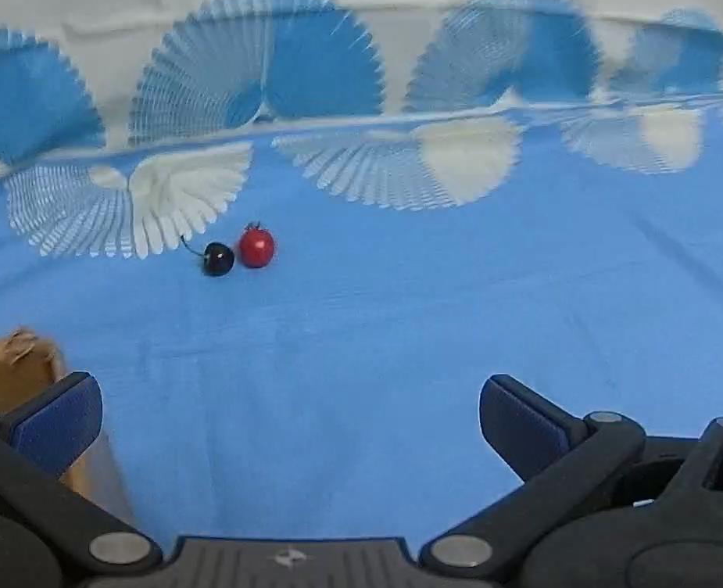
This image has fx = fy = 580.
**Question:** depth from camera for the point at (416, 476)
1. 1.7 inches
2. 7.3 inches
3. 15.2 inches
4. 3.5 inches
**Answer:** 3

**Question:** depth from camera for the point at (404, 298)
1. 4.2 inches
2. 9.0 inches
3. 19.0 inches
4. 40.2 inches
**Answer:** 3

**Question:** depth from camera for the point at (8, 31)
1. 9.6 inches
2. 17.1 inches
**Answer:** 2

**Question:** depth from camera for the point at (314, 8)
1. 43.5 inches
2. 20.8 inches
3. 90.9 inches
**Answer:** 2

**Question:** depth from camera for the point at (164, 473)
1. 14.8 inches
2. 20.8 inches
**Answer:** 1

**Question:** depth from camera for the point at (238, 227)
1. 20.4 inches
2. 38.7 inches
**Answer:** 1

